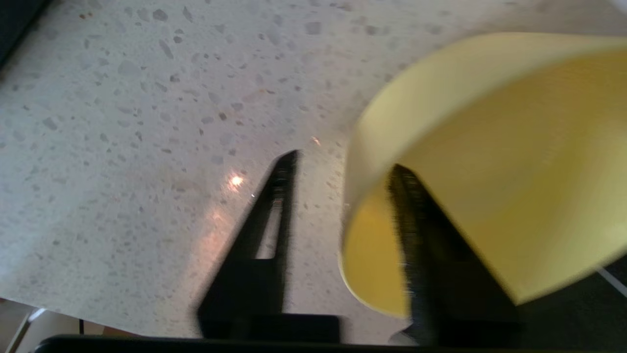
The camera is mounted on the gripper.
1. Depth-wise, the spot at (542,192) or the spot at (288,44): which comes first?
[A] the spot at (542,192) [B] the spot at (288,44)
[B]
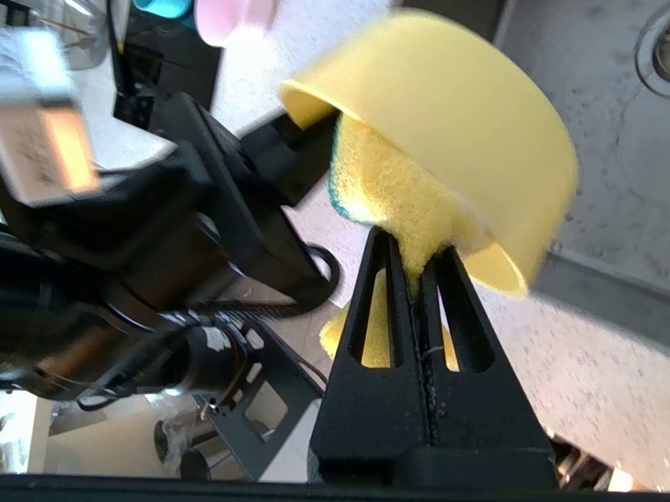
2. Depth-wise, the spot at (571,397) or the spot at (73,455): which comes first?
[A] the spot at (571,397) [B] the spot at (73,455)
[A]
